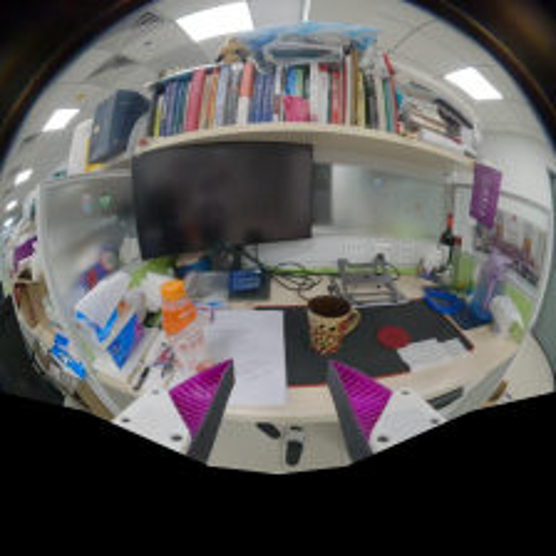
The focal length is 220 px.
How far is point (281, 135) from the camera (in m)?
0.523
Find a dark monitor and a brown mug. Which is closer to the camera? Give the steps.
Dark monitor: pixel (227, 197), depth ≈ 62.7 cm
Brown mug: pixel (331, 321), depth ≈ 42.1 cm
Compare the depths: 42.1 < 62.7
Answer: brown mug
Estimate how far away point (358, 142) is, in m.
0.544
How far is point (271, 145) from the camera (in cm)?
60.2
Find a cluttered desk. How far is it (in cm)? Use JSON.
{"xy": [301, 395], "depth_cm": 37.3}
